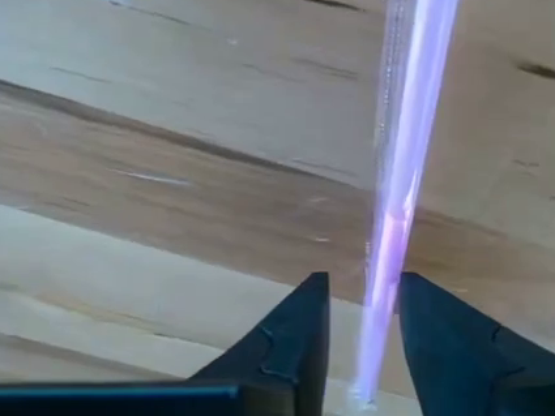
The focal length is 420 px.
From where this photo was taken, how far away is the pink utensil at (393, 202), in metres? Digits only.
0.099
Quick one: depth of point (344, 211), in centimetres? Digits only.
10.7
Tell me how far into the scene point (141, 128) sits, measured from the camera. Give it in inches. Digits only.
4.0
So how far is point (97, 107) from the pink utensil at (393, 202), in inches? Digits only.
2.8
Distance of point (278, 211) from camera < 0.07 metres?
no
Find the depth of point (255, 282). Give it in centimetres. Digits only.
13.7
